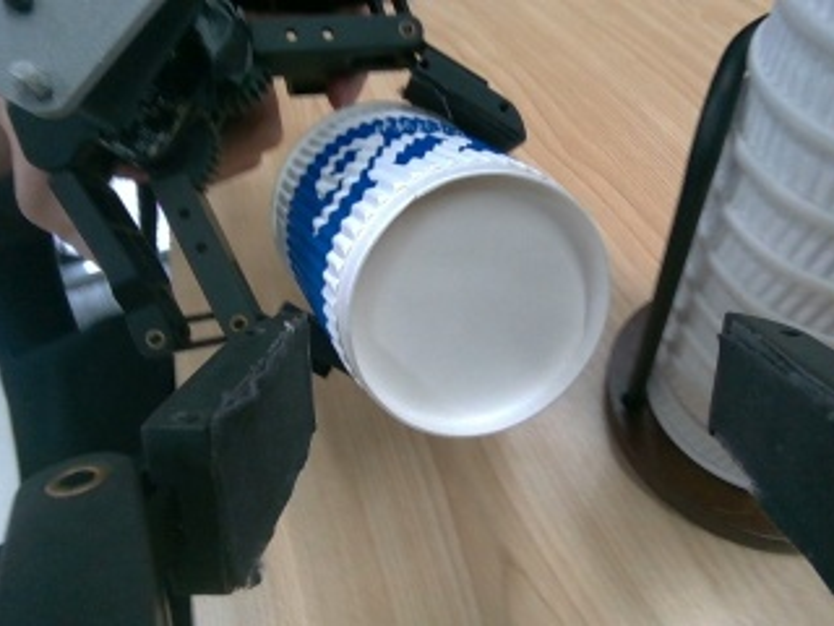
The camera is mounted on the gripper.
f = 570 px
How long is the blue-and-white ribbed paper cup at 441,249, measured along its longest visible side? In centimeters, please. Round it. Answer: Roughly 10 centimeters.
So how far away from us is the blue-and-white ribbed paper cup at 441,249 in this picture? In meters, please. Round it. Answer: Depth: 0.13 meters.
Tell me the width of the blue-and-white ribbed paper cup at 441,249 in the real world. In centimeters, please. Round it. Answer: The blue-and-white ribbed paper cup at 441,249: about 6 centimeters.
